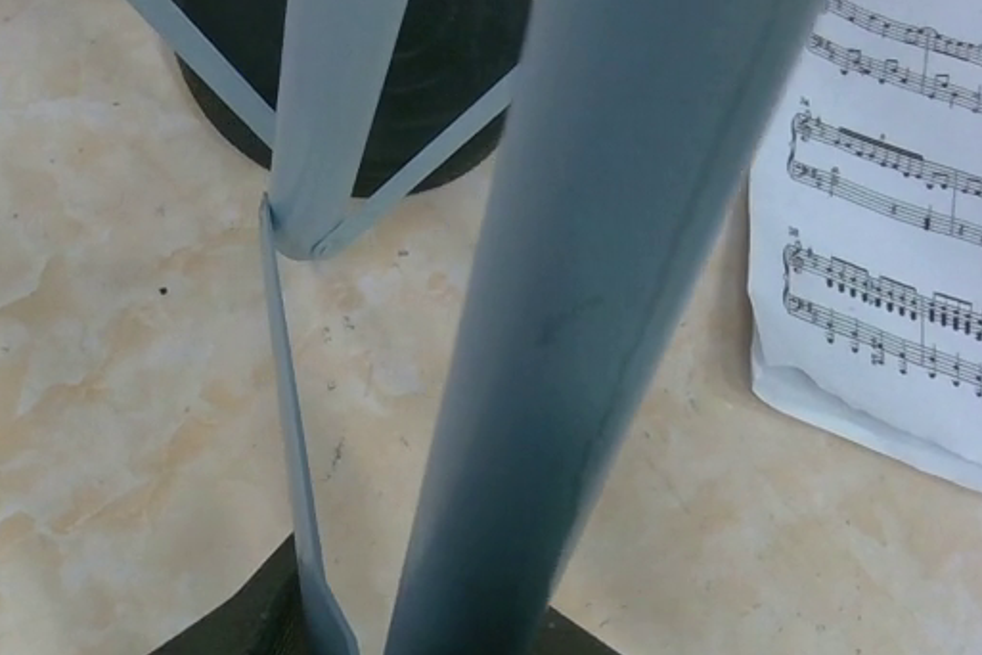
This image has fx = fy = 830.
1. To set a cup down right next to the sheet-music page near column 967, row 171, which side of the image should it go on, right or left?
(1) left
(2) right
(2) right
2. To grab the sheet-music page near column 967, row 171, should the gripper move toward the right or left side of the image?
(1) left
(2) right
(2) right
